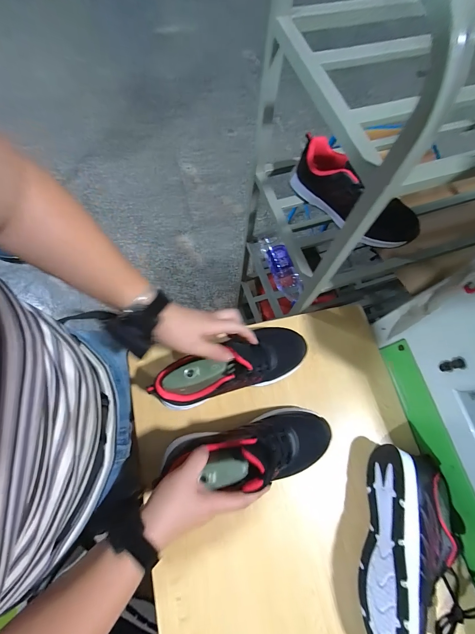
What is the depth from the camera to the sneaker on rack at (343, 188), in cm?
51.0
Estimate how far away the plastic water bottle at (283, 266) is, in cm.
73.9
